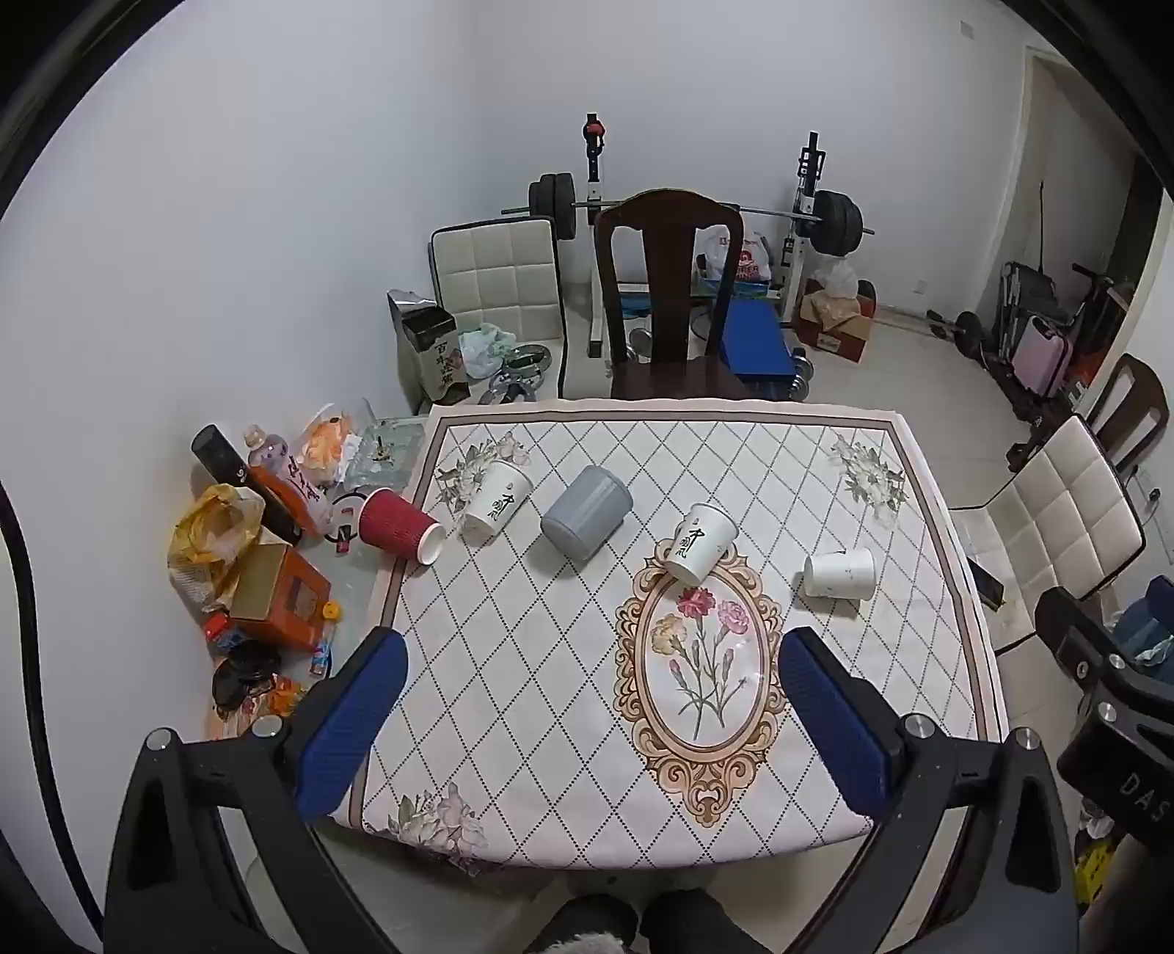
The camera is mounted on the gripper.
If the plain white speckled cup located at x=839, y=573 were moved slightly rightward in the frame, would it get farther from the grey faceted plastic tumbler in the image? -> Yes
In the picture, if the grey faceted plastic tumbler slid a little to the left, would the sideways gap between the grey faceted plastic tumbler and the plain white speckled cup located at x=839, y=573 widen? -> Yes
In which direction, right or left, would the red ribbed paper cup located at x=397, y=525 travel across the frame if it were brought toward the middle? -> Right
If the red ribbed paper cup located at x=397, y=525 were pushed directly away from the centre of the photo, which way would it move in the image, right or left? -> Left
